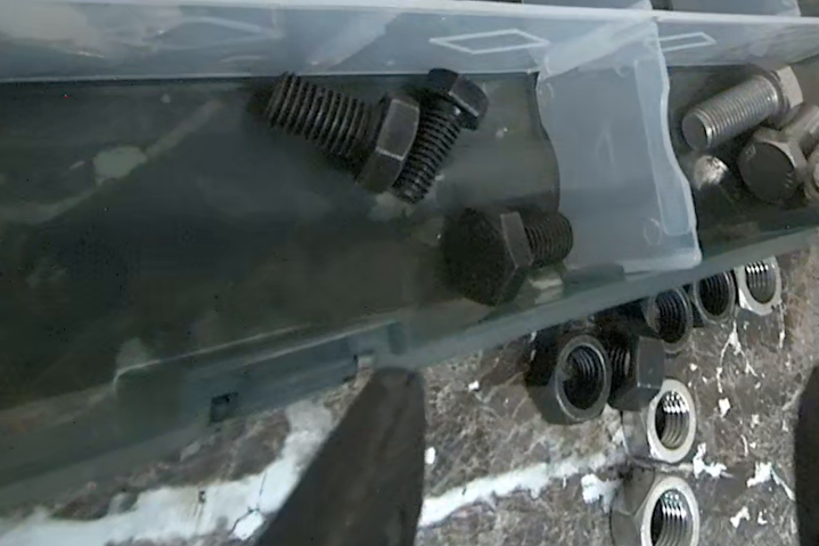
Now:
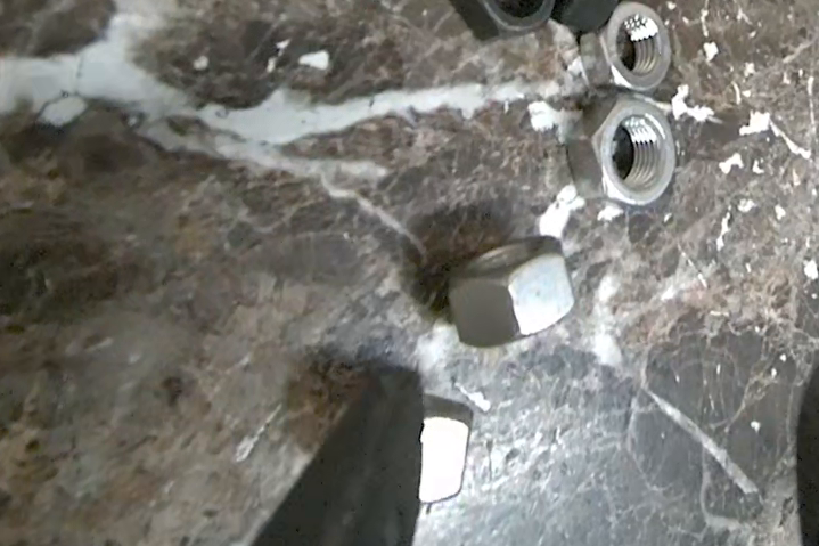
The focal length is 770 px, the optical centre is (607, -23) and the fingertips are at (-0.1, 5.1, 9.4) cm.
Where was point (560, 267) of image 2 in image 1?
out of view
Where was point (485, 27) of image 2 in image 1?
[555, 415]
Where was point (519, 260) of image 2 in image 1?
out of view
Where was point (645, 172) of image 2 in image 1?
[675, 542]
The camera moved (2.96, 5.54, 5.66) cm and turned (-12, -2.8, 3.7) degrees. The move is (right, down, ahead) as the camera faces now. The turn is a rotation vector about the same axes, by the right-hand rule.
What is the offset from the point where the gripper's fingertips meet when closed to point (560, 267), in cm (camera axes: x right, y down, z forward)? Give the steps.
Same point in image 1: out of view, so can't triangulate
Depth ≈ 15.2 cm
Right of the camera ≈ -0.9 cm
Down from the camera ≈ 5.3 cm
From the fingertips = (right, down, depth) − fingertips = (-0.9, 5.3, 15.2) − (-0.1, 5.1, 9.4) = (-0.8, 0.2, 5.8) cm
Would the fingertips close on that exact spot? no
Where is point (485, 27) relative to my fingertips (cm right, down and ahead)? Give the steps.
Same point in image 1: (555, 415)
Lens distortion: small, but non-square pixels can throw off triangulation
Depth ≈ 17.2 cm
Right of the camera = (x − centre x) × depth ÷ focal length = (485 − 607) × 17.2 ÷ 770 = -2.7 cm
Down from the camera = (y − centre y) × depth ÷ focal length = (27 − (-23)) × 17.2 ÷ 770 = 1.1 cm
From the fingertips = (right, down, depth) − fingertips = (-2.7, 1.1, 17.2) − (-0.1, 5.1, 9.4) = (-2.6, -4.0, 7.8) cm
Would the fingertips close on that exact spot? no
